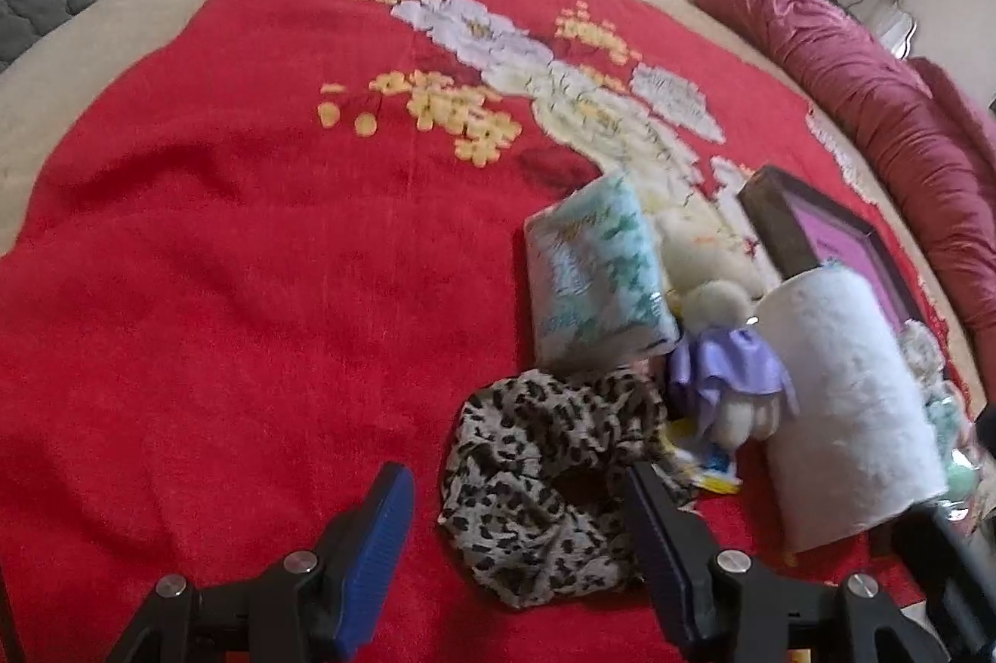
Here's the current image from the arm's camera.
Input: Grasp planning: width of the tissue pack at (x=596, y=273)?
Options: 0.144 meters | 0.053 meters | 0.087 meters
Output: 0.053 meters
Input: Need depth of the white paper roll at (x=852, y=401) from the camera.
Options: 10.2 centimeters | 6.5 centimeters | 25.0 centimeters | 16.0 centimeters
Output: 16.0 centimeters
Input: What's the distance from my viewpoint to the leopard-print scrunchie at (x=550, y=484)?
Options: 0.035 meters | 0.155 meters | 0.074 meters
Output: 0.155 meters
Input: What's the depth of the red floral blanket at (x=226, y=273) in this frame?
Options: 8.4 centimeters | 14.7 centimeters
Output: 14.7 centimeters
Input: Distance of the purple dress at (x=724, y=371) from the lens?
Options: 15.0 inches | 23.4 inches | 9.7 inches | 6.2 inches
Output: 6.2 inches
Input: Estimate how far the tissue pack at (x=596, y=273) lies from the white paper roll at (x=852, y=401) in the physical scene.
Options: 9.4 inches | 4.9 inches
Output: 4.9 inches
